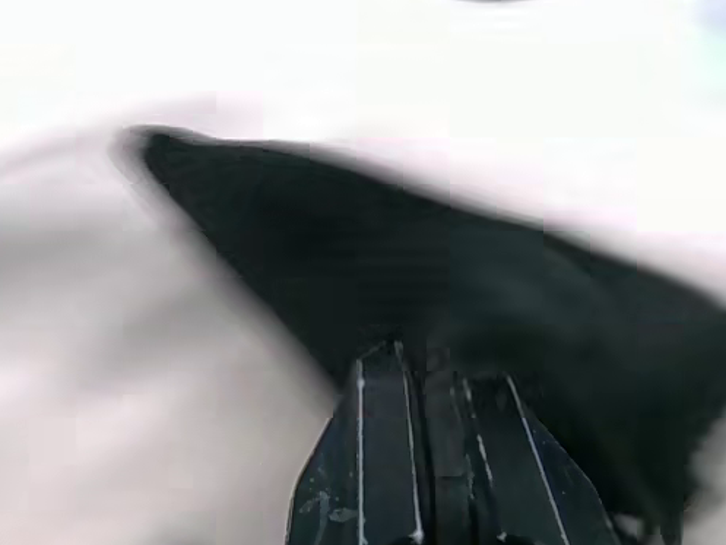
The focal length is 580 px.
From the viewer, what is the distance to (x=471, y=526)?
60 millimetres

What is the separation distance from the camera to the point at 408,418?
7.0cm

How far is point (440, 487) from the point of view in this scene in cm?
6.2

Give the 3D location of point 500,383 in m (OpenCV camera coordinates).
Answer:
(0.018, 0.015, 0.078)

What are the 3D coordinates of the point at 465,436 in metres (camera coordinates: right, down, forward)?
(0.012, 0.019, 0.068)

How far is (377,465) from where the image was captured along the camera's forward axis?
0.064m

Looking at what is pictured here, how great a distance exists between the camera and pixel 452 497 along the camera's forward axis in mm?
62

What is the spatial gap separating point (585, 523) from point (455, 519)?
0.52 inches

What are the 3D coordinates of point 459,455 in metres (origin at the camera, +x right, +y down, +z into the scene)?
(0.011, 0.021, 0.065)

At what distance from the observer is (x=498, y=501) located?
5.9cm

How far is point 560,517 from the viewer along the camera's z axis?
5.8cm

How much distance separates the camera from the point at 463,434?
0.068 meters

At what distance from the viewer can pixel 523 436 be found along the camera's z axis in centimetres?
6.8
